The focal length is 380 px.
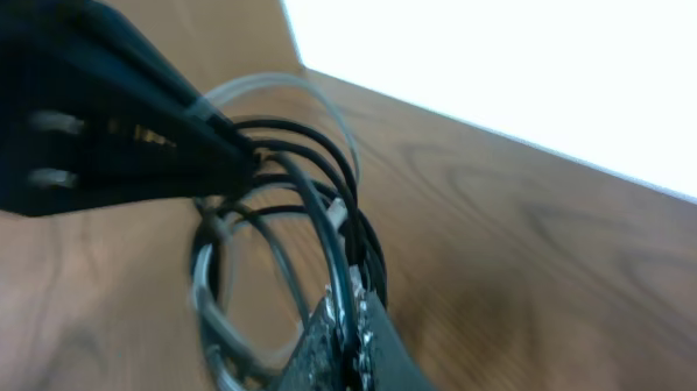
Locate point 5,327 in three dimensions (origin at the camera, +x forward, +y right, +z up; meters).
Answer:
(0.440, -0.409, -0.157)

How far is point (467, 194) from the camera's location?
43.9cm

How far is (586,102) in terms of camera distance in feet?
1.302

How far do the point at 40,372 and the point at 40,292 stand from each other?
0.144m

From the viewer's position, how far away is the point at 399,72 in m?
0.639

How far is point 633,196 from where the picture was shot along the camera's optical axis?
0.381 meters

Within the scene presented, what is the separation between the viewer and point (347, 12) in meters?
0.674

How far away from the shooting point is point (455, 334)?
31.1 cm

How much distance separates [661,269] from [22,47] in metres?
0.419

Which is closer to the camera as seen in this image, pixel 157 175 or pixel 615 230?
pixel 157 175

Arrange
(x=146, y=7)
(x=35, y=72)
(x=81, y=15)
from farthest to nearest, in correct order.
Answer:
(x=146, y=7), (x=81, y=15), (x=35, y=72)

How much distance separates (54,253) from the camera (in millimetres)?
542

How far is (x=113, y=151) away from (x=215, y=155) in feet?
0.106

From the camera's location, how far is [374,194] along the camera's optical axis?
47.8 centimetres

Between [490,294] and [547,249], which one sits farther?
[547,249]

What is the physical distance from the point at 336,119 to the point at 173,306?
39.6 cm

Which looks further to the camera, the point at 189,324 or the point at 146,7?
the point at 146,7

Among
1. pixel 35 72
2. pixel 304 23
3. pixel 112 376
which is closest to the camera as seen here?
pixel 35 72

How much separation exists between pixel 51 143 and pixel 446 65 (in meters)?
0.512

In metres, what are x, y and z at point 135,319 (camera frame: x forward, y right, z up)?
(0.404, -0.231, -0.134)

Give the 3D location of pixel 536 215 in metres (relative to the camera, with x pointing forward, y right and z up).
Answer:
(0.390, 0.193, -0.021)

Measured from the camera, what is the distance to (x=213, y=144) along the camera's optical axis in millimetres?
132

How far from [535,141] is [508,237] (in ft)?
0.545
